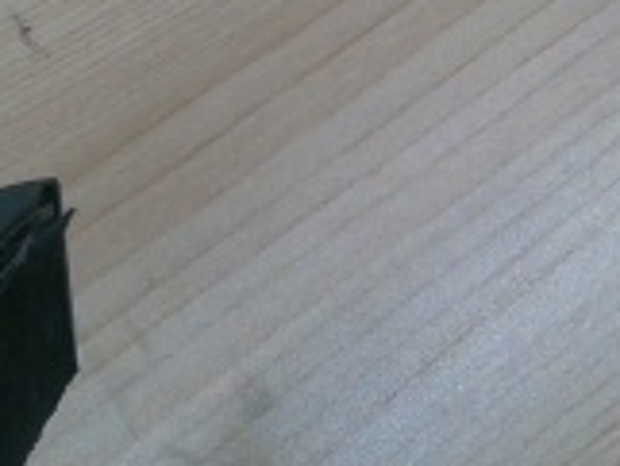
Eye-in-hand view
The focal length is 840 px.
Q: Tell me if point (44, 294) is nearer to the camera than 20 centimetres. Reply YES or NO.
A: YES
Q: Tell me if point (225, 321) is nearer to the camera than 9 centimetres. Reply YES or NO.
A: NO
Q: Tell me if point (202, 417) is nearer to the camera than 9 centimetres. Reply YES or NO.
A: NO
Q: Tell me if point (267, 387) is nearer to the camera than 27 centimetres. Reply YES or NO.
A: YES
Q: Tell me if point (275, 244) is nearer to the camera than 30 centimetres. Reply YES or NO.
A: YES
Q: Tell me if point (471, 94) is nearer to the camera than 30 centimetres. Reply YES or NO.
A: YES
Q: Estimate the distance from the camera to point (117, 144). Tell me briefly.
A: 17.3 centimetres, roughly.
